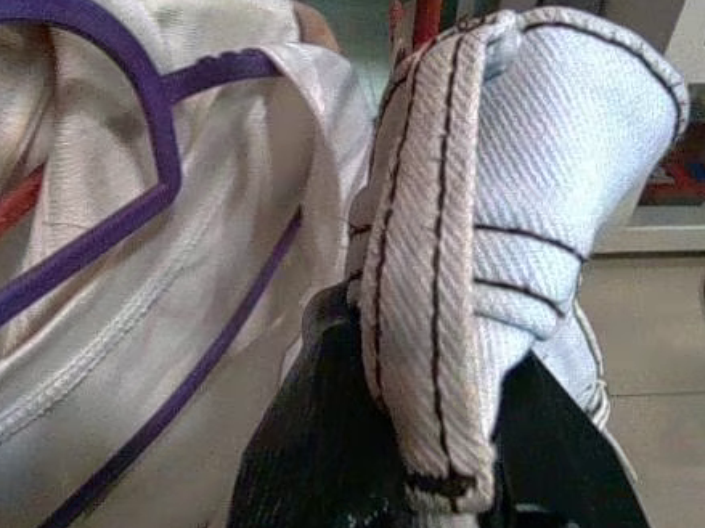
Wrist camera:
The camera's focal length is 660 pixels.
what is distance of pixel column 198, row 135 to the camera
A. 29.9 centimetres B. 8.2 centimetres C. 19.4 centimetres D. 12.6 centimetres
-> C
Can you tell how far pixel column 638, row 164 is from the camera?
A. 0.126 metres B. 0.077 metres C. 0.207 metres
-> B
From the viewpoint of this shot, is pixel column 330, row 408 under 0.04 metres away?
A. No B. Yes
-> A
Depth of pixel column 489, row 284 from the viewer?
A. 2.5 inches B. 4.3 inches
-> A
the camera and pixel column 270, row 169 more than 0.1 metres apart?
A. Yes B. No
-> A
